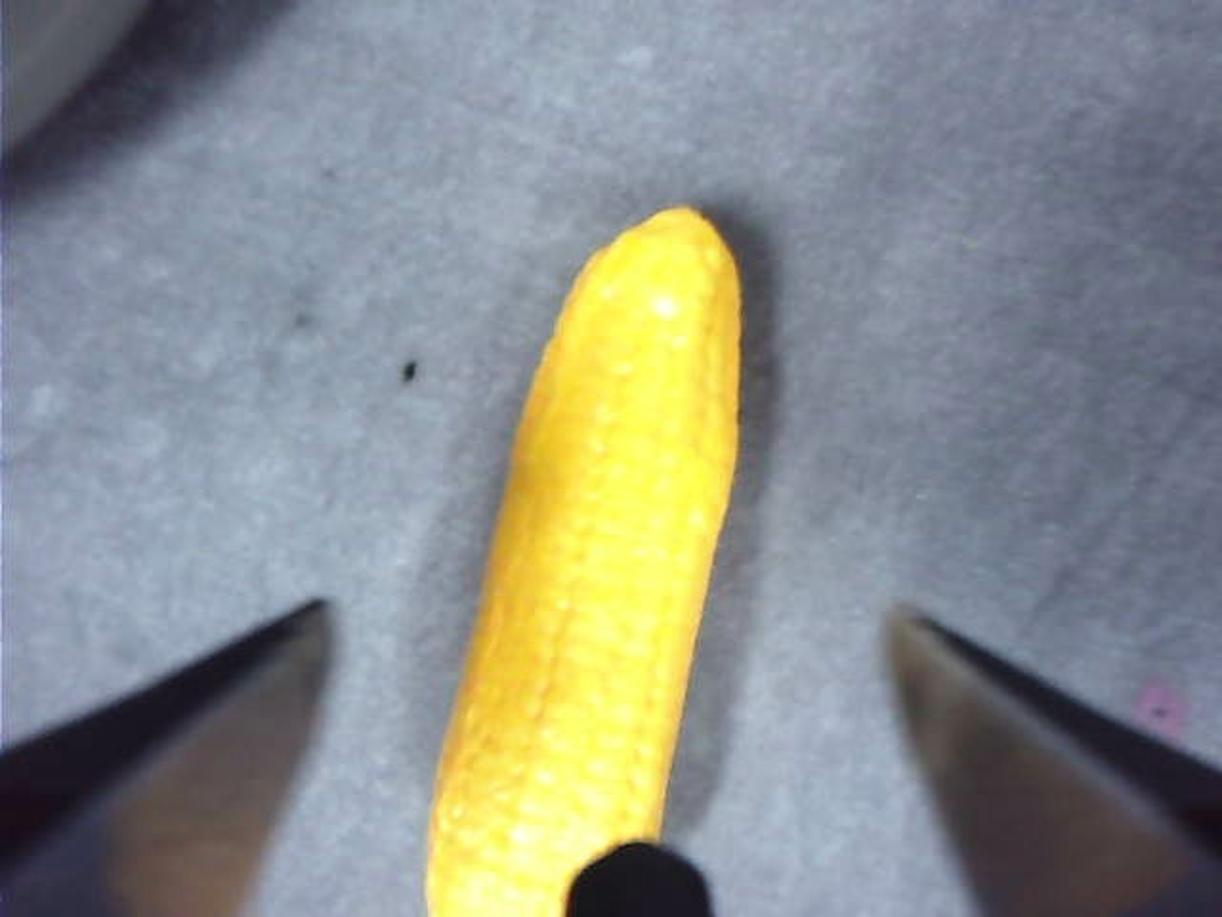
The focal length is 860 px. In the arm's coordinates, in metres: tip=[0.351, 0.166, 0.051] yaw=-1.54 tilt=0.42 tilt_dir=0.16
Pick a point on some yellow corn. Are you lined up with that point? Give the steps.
Yellow corn: at (554, 772)
Where the gripper would land: (628, 614)
Offset right in the picture: about -0.012 m
Offset up in the picture: about -0.025 m
Picture right, in the arm's axes = (cos(yaw), sin(yaw)) = (cos(-1.54), sin(-1.54)) = (0.031, -1.000)
Picture up, in the arm's axes = (-sin(yaw), cos(yaw)) = (1.000, 0.031)
Move = offset right * picture right + offset up * picture up = -0.012 * (0.031, -1.000) + (-0.025) * (1.000, 0.031) = (-0.025, 0.011) m
Target = tip + move = (0.351, 0.166) + (-0.025, 0.011) = (0.326, 0.177) m
Distance to move = sqrt((-0.025)^2 + 0.011^2) = 0.027 m
Lined up (within 0.02 m)? 0.027 >= 0.02, so no
